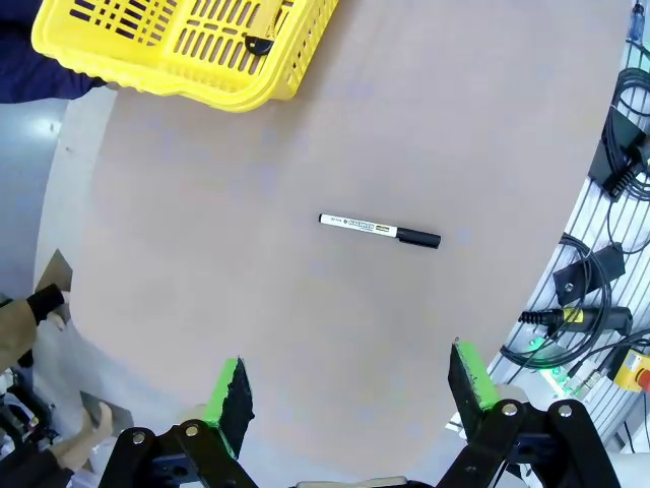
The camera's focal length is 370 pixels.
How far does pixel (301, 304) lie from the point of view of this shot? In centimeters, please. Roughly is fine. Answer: 44 cm
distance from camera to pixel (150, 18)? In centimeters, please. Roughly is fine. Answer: 34 cm
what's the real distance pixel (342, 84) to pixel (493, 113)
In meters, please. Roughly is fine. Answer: 0.17 m
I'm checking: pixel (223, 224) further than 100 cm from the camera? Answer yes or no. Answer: no
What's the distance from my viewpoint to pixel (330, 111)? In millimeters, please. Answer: 389 mm
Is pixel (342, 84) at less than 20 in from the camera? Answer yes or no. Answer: yes
